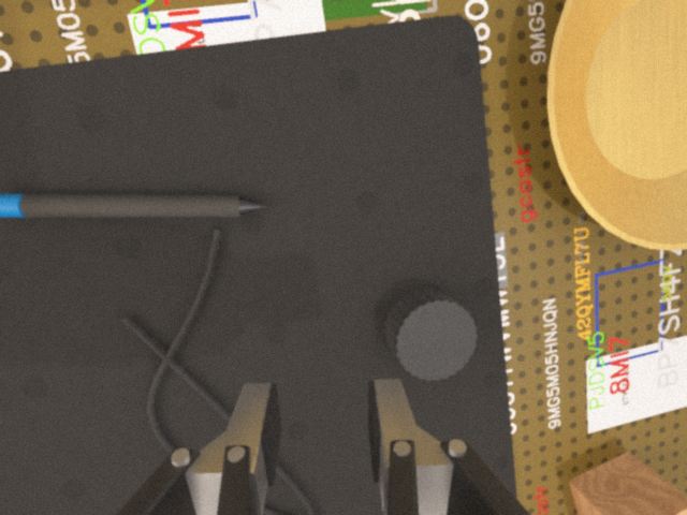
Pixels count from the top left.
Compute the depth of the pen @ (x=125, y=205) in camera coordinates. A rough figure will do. Approx. 17 centimetres.
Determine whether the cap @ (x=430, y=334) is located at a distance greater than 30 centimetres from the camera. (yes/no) No.
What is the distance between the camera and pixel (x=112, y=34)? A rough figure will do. Approx. 16 centimetres.
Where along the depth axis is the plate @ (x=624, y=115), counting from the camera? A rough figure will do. Approx. 21 centimetres.
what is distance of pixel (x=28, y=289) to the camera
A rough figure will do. Approx. 18 centimetres.
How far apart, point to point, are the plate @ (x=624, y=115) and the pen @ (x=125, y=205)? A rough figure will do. Approx. 24 centimetres.
